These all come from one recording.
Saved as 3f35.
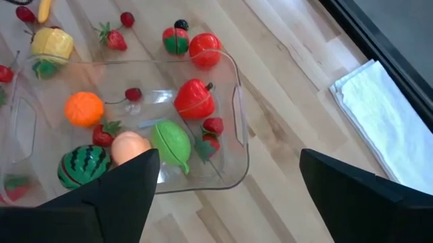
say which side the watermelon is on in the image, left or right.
left

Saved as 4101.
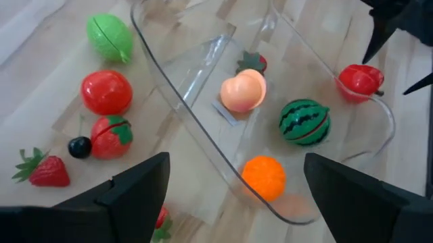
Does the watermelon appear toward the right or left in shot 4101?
right

